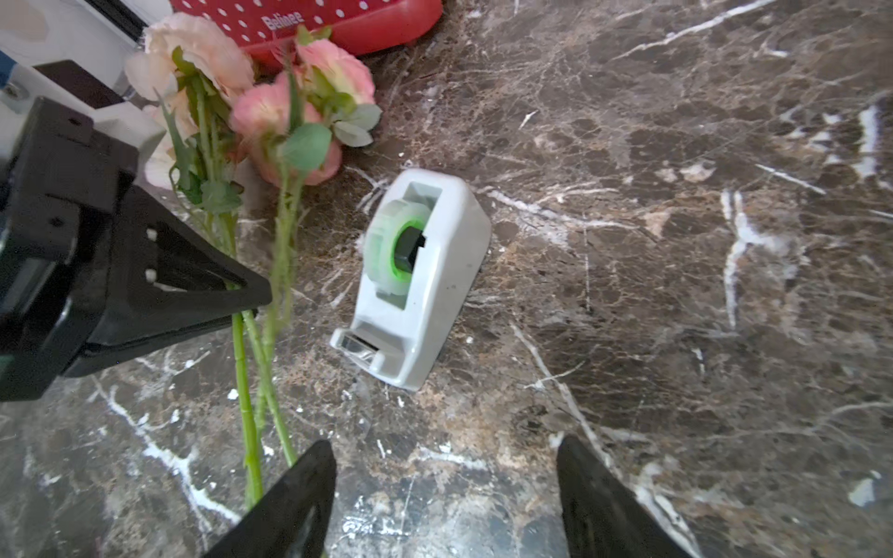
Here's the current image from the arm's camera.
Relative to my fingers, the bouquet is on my left.
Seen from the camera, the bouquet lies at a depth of 220 millimetres.
